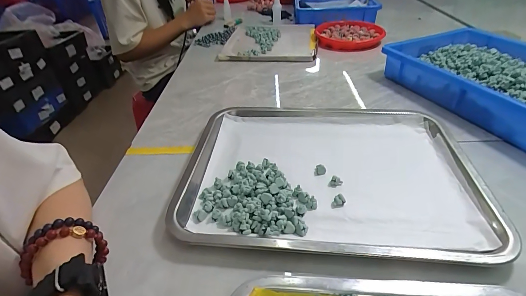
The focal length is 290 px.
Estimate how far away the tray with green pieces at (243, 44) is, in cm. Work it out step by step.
Edge pixels: (224, 44), (317, 44)
Real size ~ 26.2 cm
Apparent size = 317 - 224 = 93 px
Distance from the camera = focal length * real size / apparent size = 290 * 26.2 / 93 = 81.7 cm
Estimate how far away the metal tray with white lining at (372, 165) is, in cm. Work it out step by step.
Edge pixels: (167, 209), (520, 236)
Real size ~ 46.5 cm
Apparent size = sqrt((520 - 167)**2 + (236 - 209)**2) = 354 px
Distance from the camera = focal length * real size / apparent size = 290 * 46.5 / 354 = 38.1 cm
